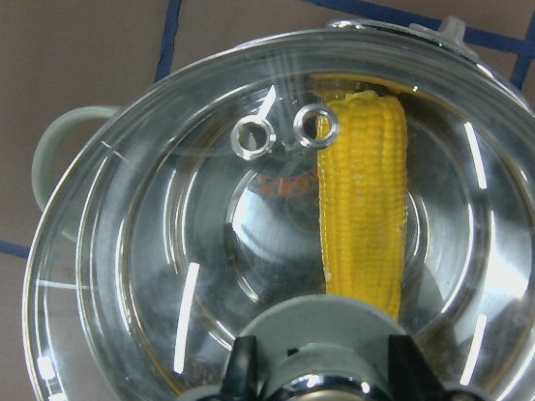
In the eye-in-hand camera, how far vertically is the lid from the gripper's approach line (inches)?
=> 2 inches up
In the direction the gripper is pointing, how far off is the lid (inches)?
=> 4 inches
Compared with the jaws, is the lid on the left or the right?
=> left
